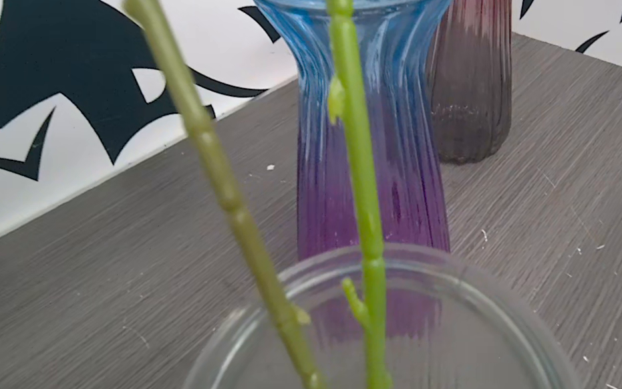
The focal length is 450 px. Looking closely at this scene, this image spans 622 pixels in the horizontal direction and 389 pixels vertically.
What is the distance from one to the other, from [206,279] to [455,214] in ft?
0.68

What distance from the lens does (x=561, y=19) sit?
58.8 cm

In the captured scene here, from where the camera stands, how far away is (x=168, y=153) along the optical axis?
48.7 cm

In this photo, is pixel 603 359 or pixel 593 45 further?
pixel 593 45

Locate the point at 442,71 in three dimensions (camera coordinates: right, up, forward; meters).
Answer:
(0.115, 0.099, 0.371)

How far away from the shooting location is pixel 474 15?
337 millimetres

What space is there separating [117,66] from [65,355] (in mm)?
258

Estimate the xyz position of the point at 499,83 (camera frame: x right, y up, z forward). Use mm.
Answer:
(167, 92, 371)

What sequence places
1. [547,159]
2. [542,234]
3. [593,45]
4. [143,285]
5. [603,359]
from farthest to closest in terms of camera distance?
1. [593,45]
2. [547,159]
3. [143,285]
4. [542,234]
5. [603,359]

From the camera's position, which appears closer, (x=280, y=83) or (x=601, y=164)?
(x=601, y=164)

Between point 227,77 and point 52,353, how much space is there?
322 millimetres

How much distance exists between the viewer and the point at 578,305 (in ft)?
0.95

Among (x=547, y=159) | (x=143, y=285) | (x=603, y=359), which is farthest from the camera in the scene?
(x=547, y=159)

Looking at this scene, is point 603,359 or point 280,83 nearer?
point 603,359

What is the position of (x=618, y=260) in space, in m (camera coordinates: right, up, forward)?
(0.236, -0.047, 0.308)

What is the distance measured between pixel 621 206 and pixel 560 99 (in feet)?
0.53

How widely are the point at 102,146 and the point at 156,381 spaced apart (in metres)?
0.27

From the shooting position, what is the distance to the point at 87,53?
45.4 centimetres

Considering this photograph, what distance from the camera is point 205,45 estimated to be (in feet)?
1.71

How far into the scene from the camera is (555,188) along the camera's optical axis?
14.56 inches

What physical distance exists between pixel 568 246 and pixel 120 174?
414mm

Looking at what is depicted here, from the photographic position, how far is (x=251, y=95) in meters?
0.58

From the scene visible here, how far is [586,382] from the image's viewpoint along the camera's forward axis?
25.3 cm
